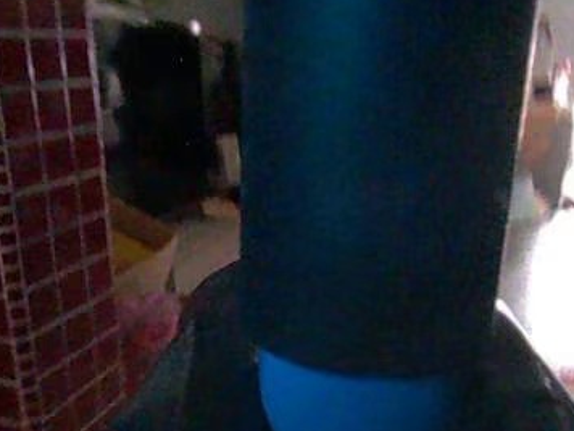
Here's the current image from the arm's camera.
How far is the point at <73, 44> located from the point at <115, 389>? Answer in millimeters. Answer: It comes to 435 mm.
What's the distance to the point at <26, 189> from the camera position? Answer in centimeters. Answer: The point at <26, 189> sits about 68.2 cm away.
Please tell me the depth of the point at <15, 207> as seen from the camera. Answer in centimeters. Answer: 66.8 cm or so.
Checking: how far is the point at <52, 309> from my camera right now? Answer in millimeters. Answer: Roughly 726 mm.
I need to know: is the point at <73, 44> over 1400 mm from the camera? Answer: nope
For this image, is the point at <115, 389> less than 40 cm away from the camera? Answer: nope
